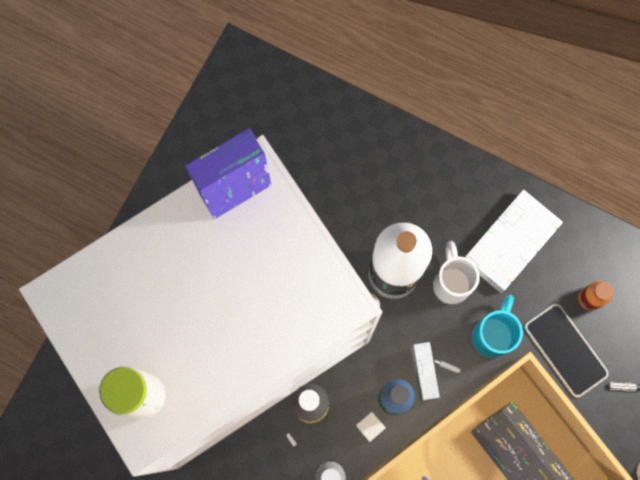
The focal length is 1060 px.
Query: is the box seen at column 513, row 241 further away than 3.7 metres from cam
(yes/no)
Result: No
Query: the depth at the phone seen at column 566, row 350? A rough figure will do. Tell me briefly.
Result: 1.8 metres or so.
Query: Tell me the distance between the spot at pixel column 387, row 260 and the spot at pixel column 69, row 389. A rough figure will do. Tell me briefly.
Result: Somewhere around 0.6 metres.
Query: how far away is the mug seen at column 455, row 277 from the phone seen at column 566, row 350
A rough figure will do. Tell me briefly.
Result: About 0.2 metres, straight-line.
